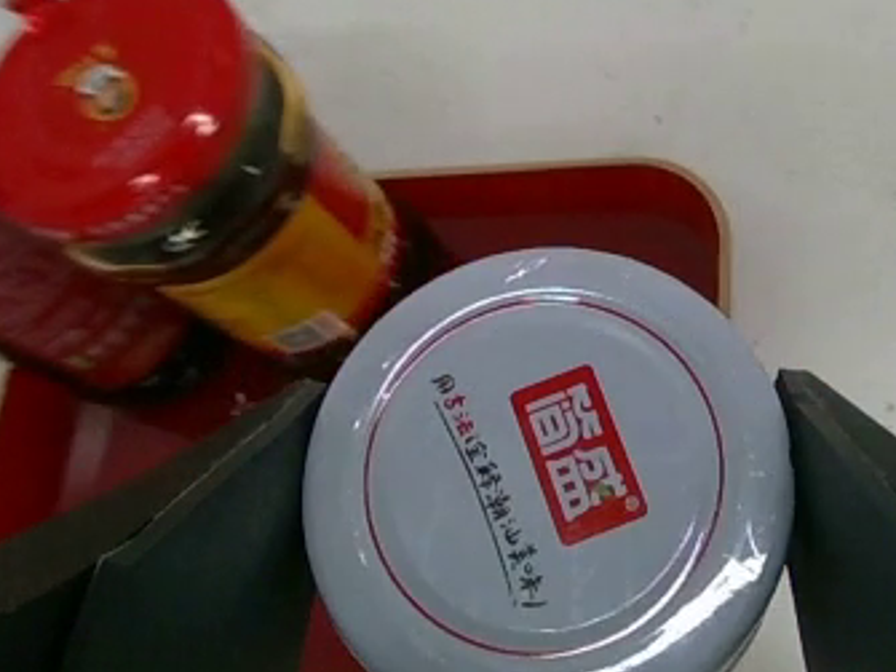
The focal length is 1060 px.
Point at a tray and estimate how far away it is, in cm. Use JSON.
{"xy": [632, 215], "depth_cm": 32.6}
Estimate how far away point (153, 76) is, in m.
0.218
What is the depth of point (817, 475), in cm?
12.0
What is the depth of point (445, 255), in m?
0.338
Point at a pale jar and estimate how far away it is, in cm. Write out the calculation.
Location: (549, 496)
Opposite edges: (333, 388), (766, 605)
Apparent size = √((766 - 333)² + (605 - 388)²) = 484 px
True size ≈ 5.9 cm
Depth = focal length · true size / apparent size = 1060 · 5.9 / 484 = 12.9 cm
